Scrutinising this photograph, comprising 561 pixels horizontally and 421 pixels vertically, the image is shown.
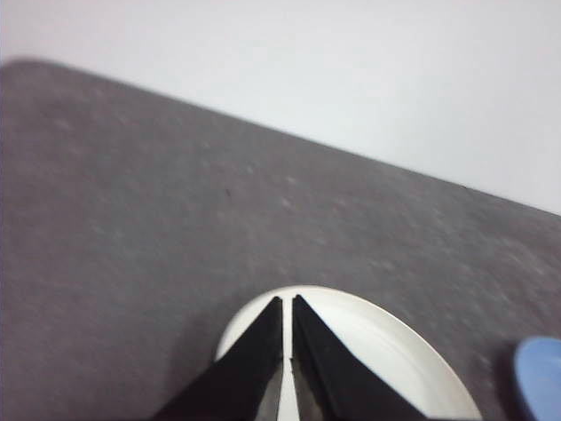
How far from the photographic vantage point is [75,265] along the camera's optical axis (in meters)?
0.32

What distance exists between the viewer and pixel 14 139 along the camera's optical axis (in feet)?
1.44

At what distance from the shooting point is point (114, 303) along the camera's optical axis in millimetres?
305

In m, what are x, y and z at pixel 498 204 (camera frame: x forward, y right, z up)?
(0.830, 0.451, 0.012)

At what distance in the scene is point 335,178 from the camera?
2.147ft

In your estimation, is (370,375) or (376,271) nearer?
(370,375)

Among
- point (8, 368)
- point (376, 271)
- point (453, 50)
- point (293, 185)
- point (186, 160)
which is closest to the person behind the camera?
point (8, 368)

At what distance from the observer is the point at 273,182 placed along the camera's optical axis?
565mm

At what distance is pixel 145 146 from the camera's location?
523 mm

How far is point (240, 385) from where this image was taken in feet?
0.25

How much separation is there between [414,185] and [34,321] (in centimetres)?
65.0

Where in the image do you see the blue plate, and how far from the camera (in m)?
(543,379), 0.383 m

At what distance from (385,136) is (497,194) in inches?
12.13

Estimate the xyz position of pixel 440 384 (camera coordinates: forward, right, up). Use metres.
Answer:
(0.325, 0.130, -0.140)

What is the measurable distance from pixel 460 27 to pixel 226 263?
577mm

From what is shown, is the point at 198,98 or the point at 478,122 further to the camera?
the point at 478,122

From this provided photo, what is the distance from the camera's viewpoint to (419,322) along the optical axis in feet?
1.35

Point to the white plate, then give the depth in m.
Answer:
(379, 353), 0.349 m

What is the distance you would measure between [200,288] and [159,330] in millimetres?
57
